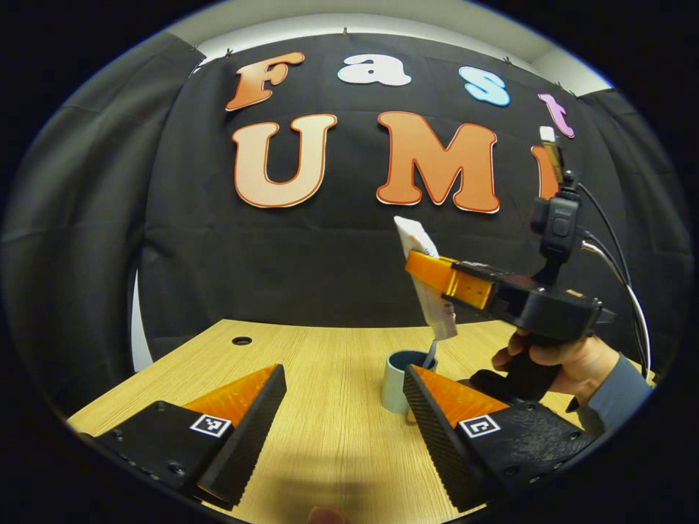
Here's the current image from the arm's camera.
Operator: Pick the nearer of the toothbrush at 430,355 and the wooden bench at 317,363.
(A) the toothbrush
(B) the wooden bench
Robot: A
Operator: Pick the nearer of the point at 488,121 and the pale blue cup at 397,378.
(A) the pale blue cup at 397,378
(B) the point at 488,121
Robot: A
Operator: What's the range from the camera to the point at 174,151?
(A) 100 cm
(B) 57 cm
(C) 309 cm
(D) 176 cm
Robot: B
Operator: Need depth of the point at 159,282 from the camera.
(A) 207 cm
(B) 375 cm
(C) 63 cm
(D) 114 cm
Robot: C
Operator: Along the viewing direction, how far away is the point at 255,209?
(A) 19 cm
(B) 29 cm
(C) 64 cm
(D) 43 cm
Robot: C
